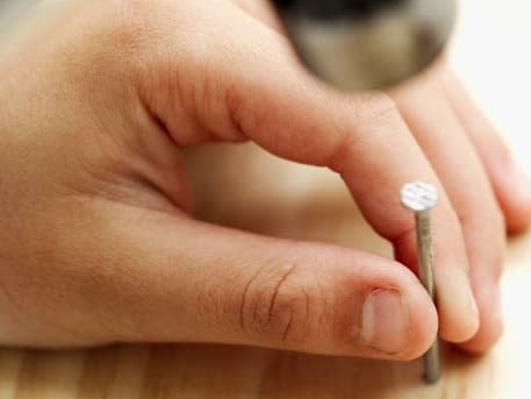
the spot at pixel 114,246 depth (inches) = 11.9
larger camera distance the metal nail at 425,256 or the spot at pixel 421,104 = spot at pixel 421,104
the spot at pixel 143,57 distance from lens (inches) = 12.2
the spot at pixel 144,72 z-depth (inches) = 12.2
